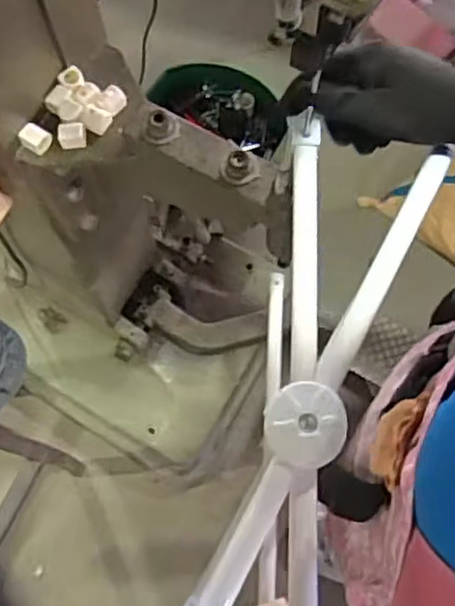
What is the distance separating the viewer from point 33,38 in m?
0.587

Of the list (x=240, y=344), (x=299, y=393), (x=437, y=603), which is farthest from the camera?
(x=240, y=344)

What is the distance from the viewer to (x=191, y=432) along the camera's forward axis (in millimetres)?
1385

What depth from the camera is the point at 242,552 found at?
0.390m

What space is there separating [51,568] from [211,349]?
527 mm

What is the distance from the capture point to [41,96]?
0.633 metres

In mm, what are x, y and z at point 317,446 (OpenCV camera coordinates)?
(51, 80, 403)

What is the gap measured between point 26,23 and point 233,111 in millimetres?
237

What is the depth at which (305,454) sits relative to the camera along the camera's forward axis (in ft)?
1.318

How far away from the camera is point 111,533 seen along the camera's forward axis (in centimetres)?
142.4

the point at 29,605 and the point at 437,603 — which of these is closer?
the point at 437,603

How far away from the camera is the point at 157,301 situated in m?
1.326

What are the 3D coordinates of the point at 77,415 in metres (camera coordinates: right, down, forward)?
(-0.309, 0.226, 1.448)

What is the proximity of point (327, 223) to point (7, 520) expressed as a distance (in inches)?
42.60

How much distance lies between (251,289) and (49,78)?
86.0 cm

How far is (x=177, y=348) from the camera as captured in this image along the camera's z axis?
140.0 centimetres

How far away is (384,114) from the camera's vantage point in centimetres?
44.8

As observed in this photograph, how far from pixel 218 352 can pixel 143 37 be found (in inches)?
37.08

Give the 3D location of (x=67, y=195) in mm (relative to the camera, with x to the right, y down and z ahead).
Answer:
(-171, -117, 726)

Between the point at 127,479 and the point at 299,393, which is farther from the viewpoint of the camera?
the point at 127,479

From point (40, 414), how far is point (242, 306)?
48.6cm

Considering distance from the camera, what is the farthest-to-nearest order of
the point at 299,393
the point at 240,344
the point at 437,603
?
the point at 240,344, the point at 299,393, the point at 437,603
